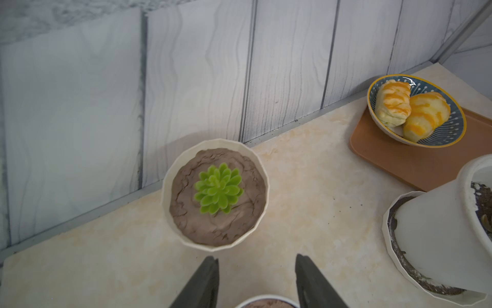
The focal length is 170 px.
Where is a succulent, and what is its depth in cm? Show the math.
Position in the image: (217, 195)
Edge pixels: (196, 189), (238, 187)
Size in the image = √((238 - 196)² + (189 - 187)²) = 42 px
Physical size ≈ 5.4 cm
Distance from the camera = focal length × physical size / size in the image = 170 × 5.4 / 42 = 21.9 cm
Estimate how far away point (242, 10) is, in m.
0.202
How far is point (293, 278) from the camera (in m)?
0.283
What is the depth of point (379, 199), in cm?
34.0
